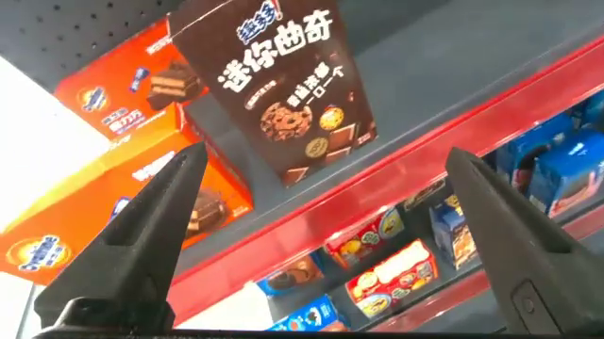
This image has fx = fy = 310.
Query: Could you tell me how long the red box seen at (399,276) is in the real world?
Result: around 13.9 cm
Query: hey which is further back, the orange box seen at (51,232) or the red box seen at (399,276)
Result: the red box
